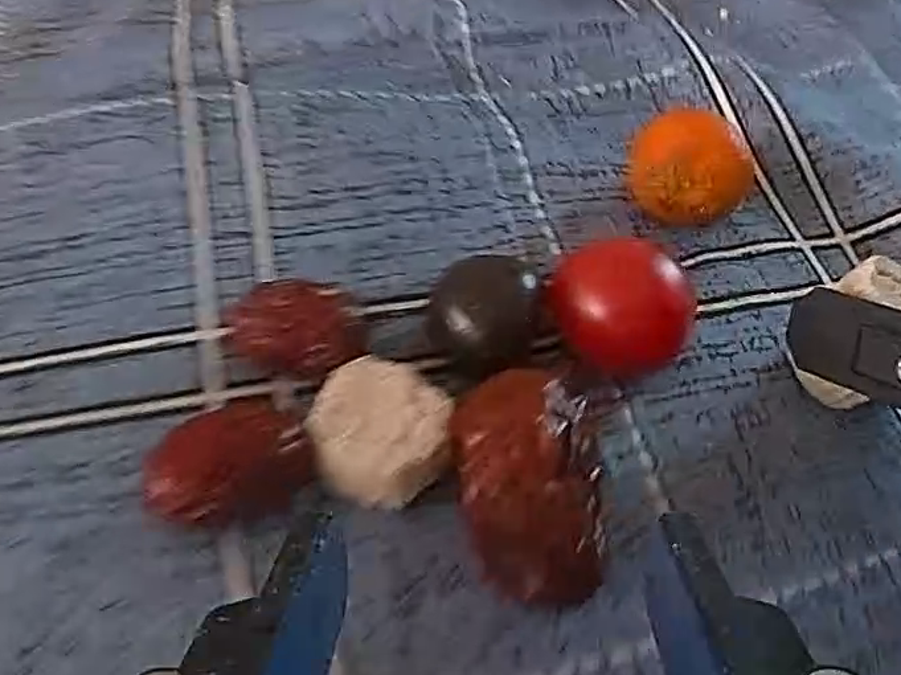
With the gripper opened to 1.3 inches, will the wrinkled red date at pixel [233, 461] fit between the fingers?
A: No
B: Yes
B

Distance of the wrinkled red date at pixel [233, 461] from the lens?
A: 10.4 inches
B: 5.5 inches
B

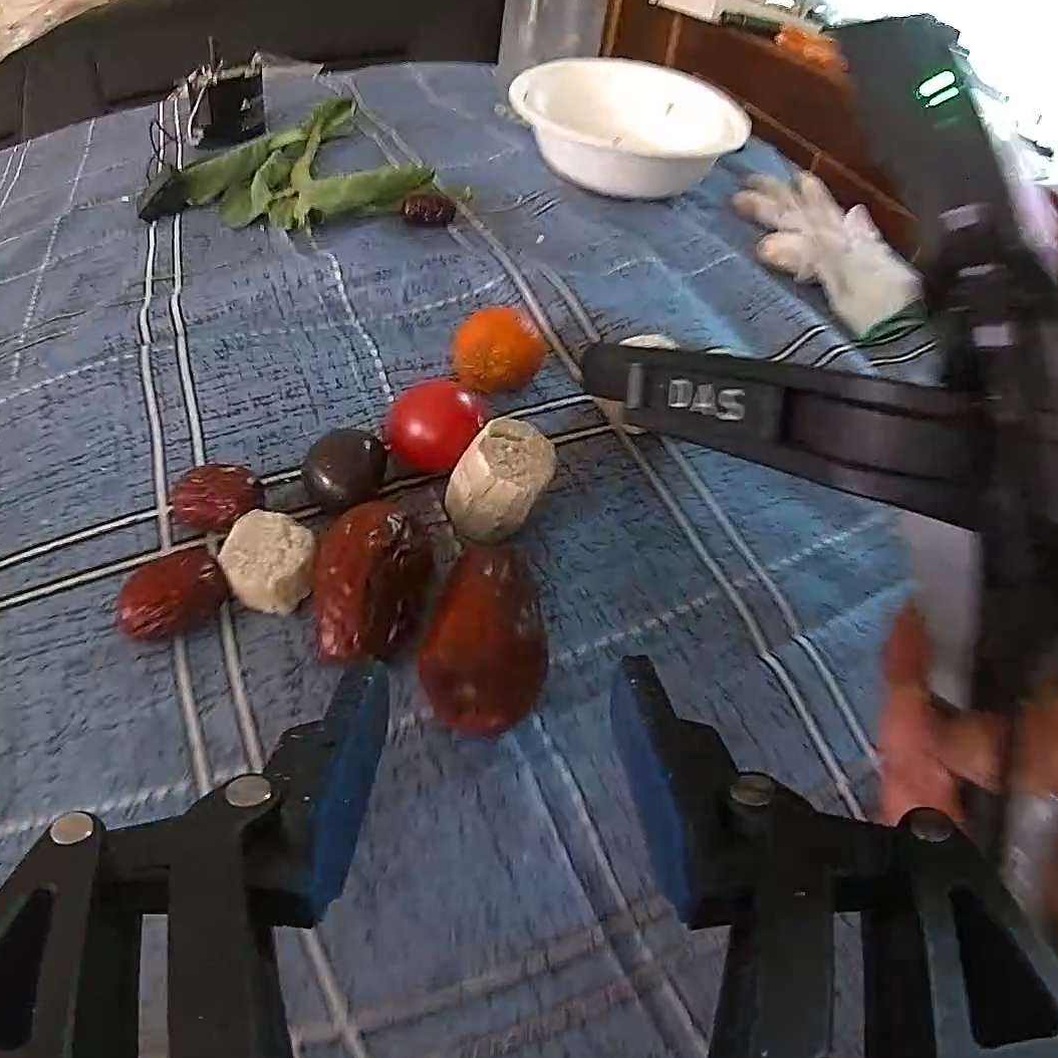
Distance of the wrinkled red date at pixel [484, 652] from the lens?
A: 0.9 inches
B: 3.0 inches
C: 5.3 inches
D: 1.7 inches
C

